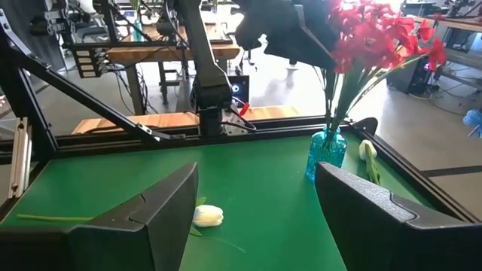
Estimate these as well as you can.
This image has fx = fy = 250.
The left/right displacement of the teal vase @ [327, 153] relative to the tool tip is 5.9 inches right.
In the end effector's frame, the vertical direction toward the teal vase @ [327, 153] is down.
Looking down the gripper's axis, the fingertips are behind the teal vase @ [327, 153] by 12.2 inches.
